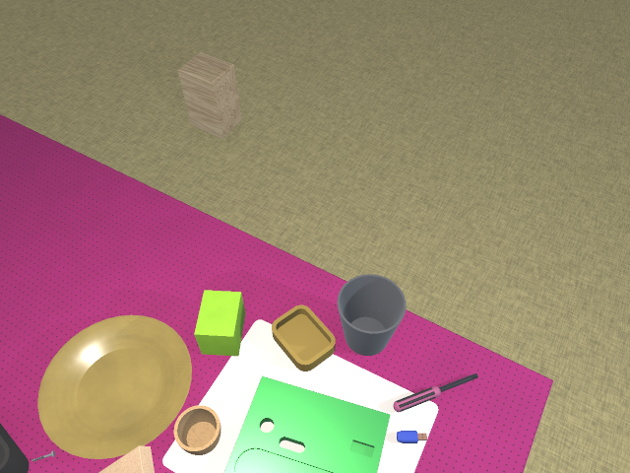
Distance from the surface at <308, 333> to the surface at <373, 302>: 105 mm
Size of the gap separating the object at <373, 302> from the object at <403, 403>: 72 mm
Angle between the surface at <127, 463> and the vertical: 56°
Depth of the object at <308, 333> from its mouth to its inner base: 16 mm
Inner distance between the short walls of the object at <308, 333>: 74 mm
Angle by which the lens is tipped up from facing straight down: 38°
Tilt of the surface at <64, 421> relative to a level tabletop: 28°
